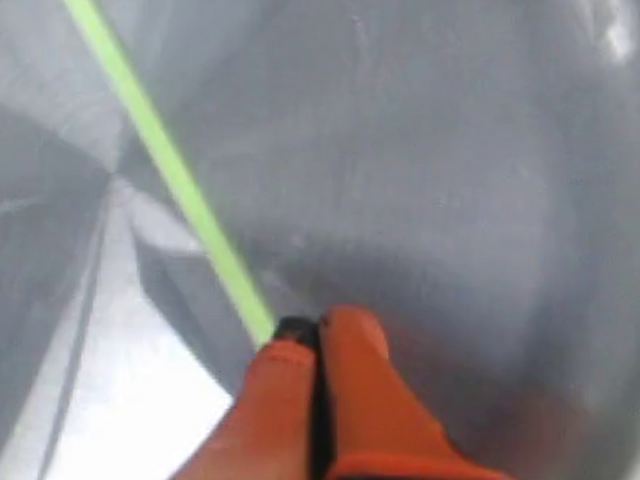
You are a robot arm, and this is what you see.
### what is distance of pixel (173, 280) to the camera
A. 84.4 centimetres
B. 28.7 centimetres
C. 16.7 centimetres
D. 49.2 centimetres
C

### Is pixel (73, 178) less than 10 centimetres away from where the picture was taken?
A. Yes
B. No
B

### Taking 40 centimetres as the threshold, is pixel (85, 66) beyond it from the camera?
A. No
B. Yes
A

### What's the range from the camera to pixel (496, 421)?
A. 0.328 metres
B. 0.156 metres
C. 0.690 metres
B

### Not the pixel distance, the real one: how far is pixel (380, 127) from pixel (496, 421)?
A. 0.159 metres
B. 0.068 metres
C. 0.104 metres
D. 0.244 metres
B

